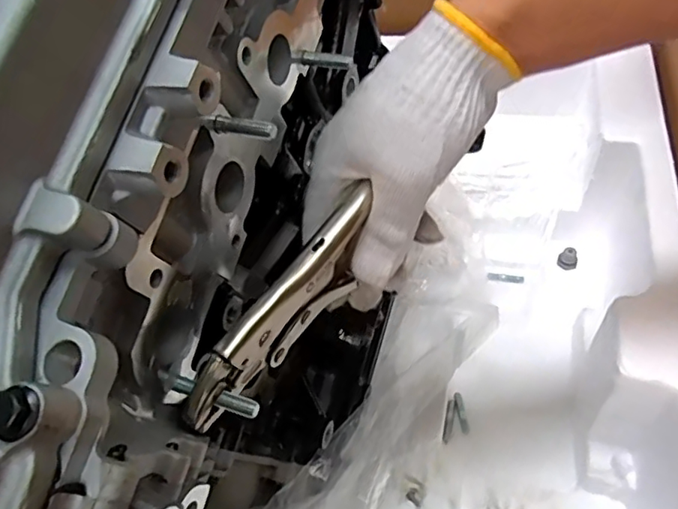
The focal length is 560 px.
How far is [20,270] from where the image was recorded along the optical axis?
159 millimetres

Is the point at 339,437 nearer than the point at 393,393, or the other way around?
the point at 339,437

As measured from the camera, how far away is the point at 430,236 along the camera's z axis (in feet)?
1.135

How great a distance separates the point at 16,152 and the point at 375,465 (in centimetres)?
38.0

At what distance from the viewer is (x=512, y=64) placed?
0.285 metres

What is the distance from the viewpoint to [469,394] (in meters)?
0.602

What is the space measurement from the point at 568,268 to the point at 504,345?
0.441ft

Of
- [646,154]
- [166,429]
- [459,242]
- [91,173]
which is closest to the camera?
[91,173]

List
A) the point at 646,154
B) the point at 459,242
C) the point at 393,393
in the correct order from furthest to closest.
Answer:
the point at 459,242
the point at 646,154
the point at 393,393

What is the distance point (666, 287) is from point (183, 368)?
15.97 inches

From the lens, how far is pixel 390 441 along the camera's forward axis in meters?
0.463

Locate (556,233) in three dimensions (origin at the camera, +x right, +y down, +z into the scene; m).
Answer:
(0.270, -0.027, 0.693)

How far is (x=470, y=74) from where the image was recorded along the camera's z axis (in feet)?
0.908

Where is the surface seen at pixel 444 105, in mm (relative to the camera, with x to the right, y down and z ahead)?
(52, -73, 275)

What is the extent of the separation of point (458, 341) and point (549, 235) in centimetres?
21.7

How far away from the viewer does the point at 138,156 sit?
177 millimetres

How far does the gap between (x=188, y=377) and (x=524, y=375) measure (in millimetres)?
450

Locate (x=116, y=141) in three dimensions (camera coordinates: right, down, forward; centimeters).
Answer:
(-7.2, -3.7, 18.0)

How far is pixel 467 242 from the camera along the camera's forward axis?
664mm

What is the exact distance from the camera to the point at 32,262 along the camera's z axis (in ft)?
0.529

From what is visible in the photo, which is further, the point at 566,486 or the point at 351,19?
the point at 566,486

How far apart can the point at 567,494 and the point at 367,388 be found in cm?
22.1

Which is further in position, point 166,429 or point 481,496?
point 481,496
